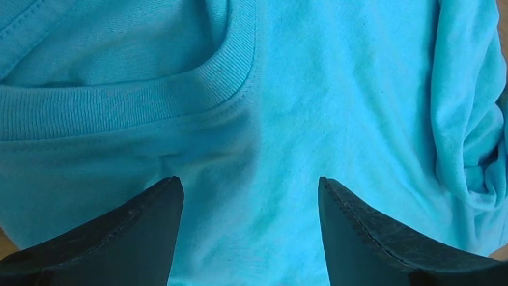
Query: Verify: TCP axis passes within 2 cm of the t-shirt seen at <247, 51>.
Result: no
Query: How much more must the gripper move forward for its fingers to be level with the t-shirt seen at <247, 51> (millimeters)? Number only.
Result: 33
